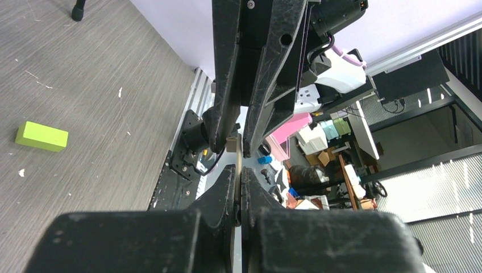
The real-world width of the bright green block located at (37,136) is close to 1.2 inches.
The camera depth at the bright green block located at (37,136) is 12.7 inches.
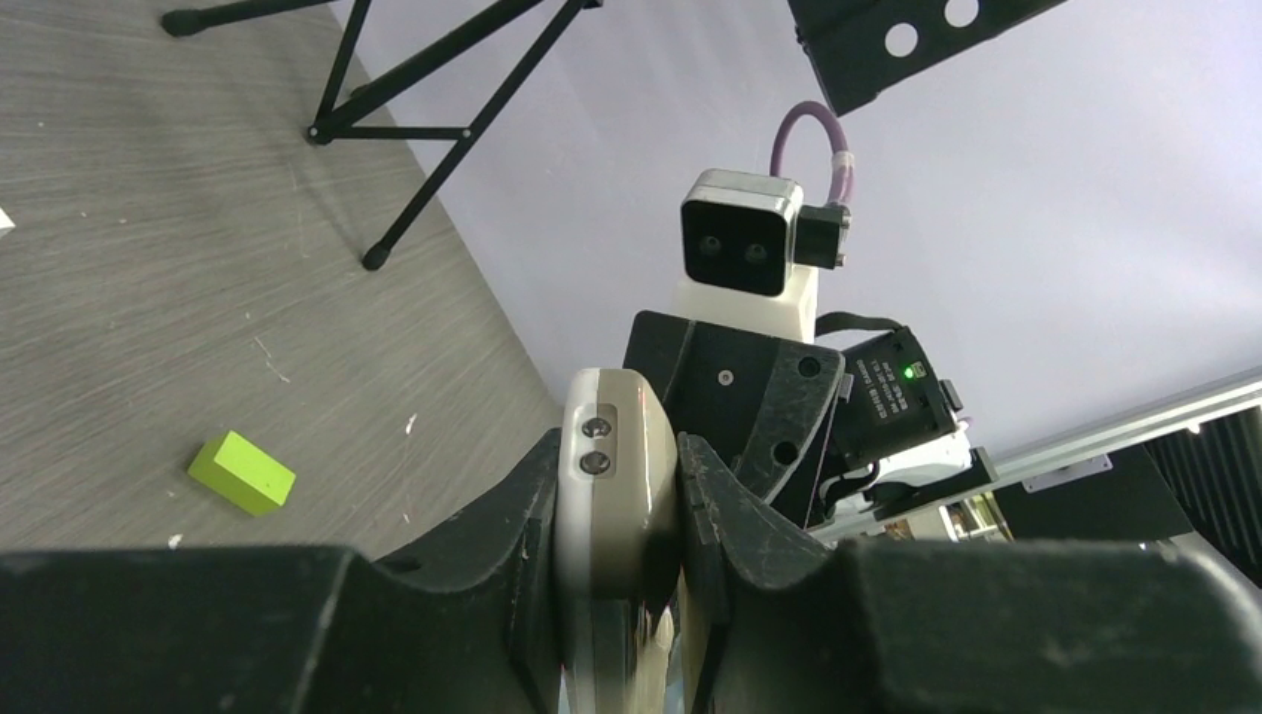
The camera depth at the bright green block is 14.9 inches.
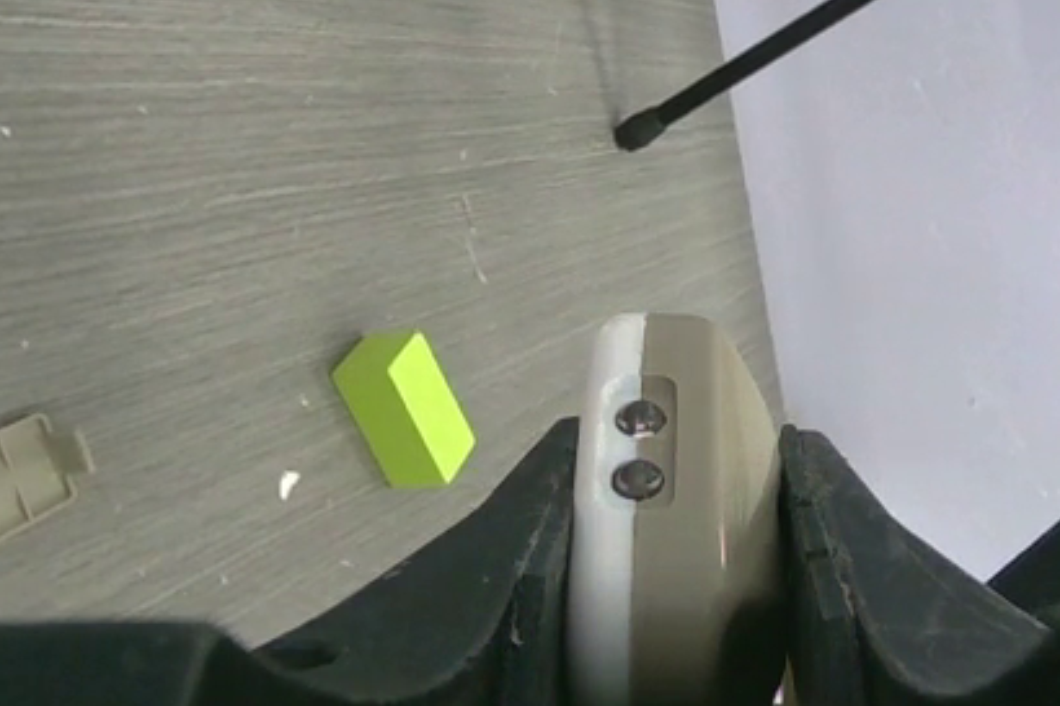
The camera depth at the green block is 14.5 inches.
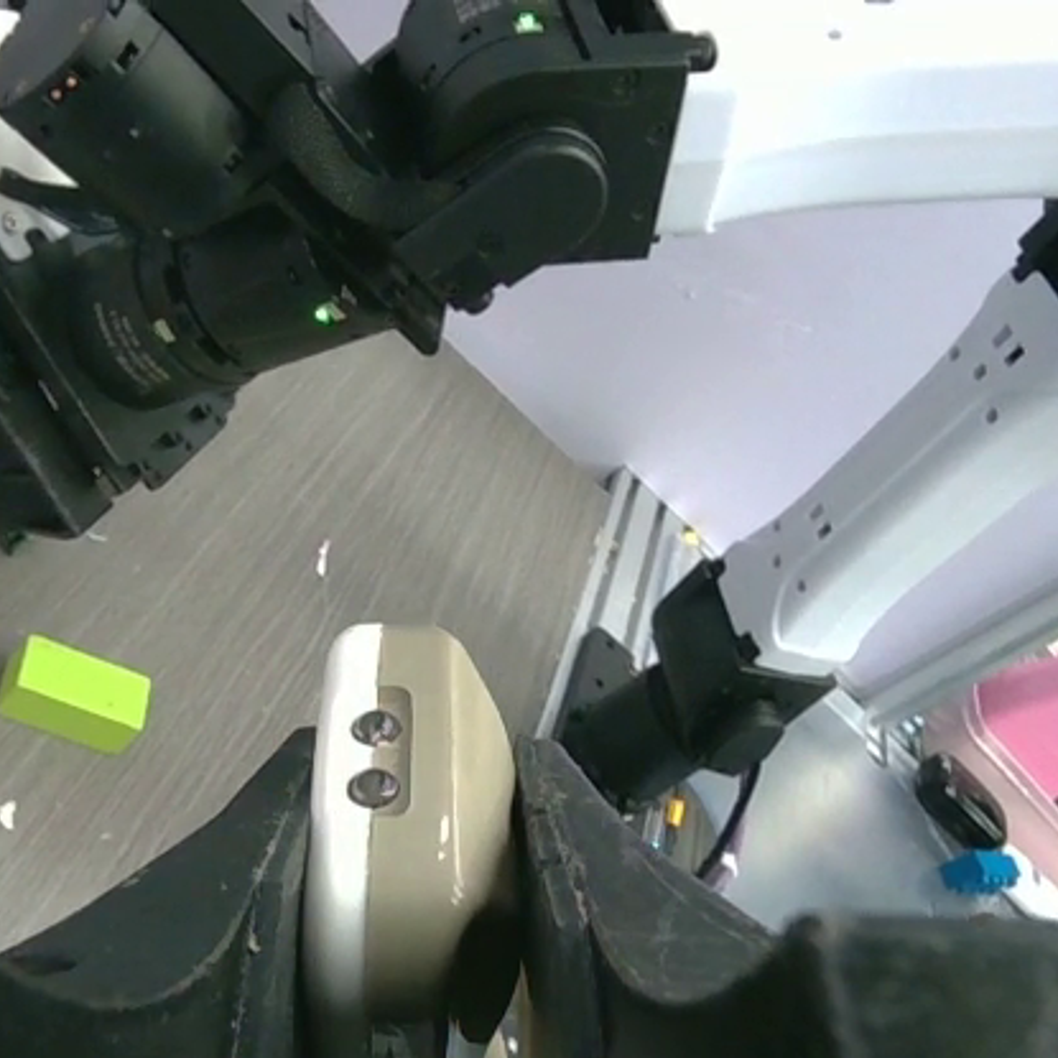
The camera depth at the green block is 16.1 inches.
